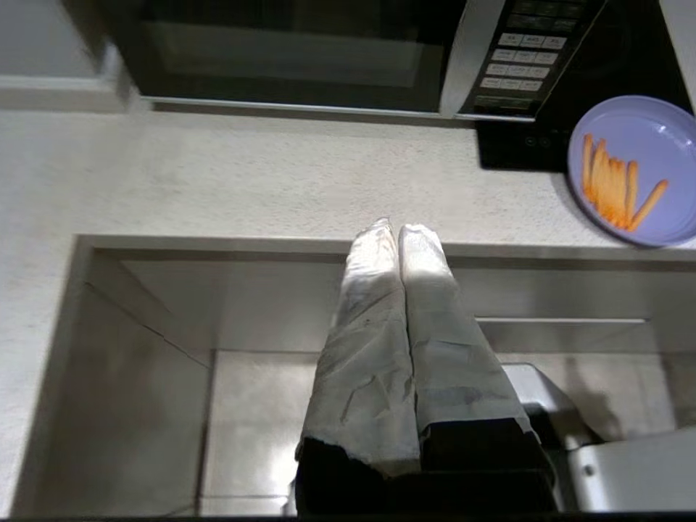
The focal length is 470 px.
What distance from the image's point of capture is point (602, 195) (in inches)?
22.58

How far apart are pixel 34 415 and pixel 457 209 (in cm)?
51.3

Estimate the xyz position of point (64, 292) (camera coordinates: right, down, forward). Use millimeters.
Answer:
(-317, 35, 527)

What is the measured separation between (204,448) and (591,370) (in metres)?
1.088

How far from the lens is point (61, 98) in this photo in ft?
1.930

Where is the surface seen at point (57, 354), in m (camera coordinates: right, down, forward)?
(-0.318, 0.103, 0.516)

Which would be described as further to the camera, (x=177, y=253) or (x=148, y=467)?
(x=148, y=467)

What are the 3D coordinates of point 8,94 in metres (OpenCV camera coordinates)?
(-0.420, -0.206, 0.584)

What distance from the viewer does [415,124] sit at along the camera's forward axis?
62.0 cm

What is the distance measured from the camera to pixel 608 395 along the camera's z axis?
4.277 feet

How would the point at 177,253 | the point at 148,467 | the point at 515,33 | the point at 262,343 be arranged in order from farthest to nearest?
the point at 262,343
the point at 148,467
the point at 177,253
the point at 515,33

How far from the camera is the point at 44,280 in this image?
0.526 meters

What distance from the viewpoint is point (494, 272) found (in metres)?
0.688

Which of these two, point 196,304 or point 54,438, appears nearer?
point 54,438

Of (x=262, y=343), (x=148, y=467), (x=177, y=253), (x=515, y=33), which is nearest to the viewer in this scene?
(x=515, y=33)

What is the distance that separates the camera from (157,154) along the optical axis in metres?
0.590

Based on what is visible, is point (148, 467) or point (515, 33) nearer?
point (515, 33)

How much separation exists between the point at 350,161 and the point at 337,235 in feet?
0.342

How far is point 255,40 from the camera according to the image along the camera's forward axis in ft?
1.613

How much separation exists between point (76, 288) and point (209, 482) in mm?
896

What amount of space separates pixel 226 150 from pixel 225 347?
827 millimetres

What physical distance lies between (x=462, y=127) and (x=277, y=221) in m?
0.274

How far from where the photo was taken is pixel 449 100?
54.9 cm
